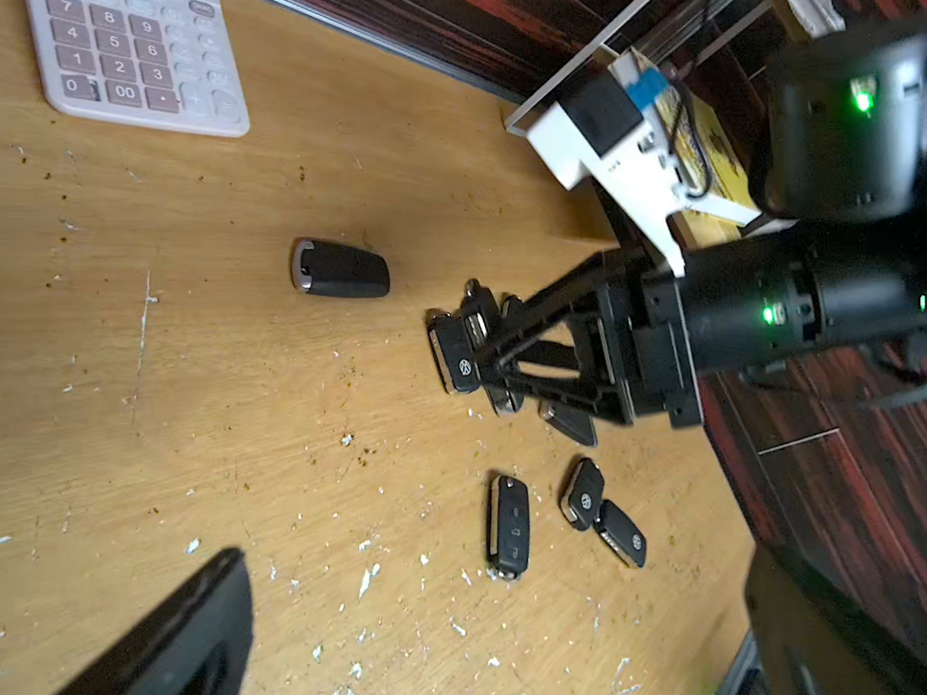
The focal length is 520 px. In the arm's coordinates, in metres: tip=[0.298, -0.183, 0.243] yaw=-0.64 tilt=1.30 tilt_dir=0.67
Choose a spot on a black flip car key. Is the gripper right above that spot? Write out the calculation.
Black flip car key: at (508, 548)
Spot straight below the gripper: (123, 686)
Offset right in the picture ≈ 0.217 m
Offset up in the picture ≈ 0.090 m
Picture right, in the arm's axes = (cos(yaw), sin(yaw)) = (cos(-0.64), sin(-0.64)) = (0.802, -0.597)
Picture up, in the arm's axes = (-sin(yaw), cos(yaw)) = (0.597, 0.802)
Move = offset right × picture right + offset up × picture up = 0.217 × (0.802, -0.597) + 0.090 × (0.597, 0.802) = (0.228, -0.057) m
New position = tip + move = (0.298, -0.183) + (0.228, -0.057) = (0.526, -0.240) m
Length of the move = √(0.228² + (-0.057)²) = 0.235 m
Lined up (within 0.02 m)? 0.235 ≥ 0.02, so no
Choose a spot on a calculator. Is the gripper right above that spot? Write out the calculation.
Calculator: at (134, 55)
Spot straight below the gripper: (123, 686)
Offset right in the picture ≈ -0.135 m (measured in the arm's xy plane; from this camera angle, the point appears right of the landing spot)
Offset up in the picture ≈ 0.305 m
Picture right, in the arm's axes = (cos(yaw), sin(yaw)) = (cos(-0.64), sin(-0.64)) = (0.802, -0.597)
Picture up, in the arm's axes = (-sin(yaw), cos(yaw)) = (0.597, 0.802)
Move = offset right × picture right + offset up × picture up = -0.135 × (0.802, -0.597) + 0.305 × (0.597, 0.802) = (0.074, 0.325) m
New position = tip + move = (0.298, -0.183) + (0.074, 0.325) = (0.372, 0.142) m
Length of the move = √(0.074² + 0.325²) = 0.333 m
Lined up (within 0.02 m)? 0.333 ≥ 0.02, so no
